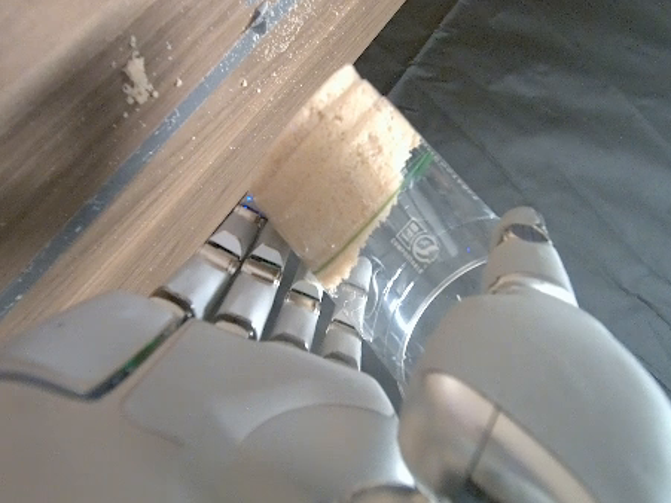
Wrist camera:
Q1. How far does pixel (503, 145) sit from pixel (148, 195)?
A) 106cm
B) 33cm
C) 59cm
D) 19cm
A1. C) 59cm

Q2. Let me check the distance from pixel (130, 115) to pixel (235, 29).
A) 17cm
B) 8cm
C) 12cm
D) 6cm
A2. B) 8cm

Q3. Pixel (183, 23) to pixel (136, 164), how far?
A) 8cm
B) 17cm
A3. A) 8cm

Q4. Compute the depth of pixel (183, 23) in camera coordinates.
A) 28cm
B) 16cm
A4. B) 16cm

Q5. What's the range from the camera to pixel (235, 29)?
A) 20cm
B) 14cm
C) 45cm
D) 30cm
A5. A) 20cm

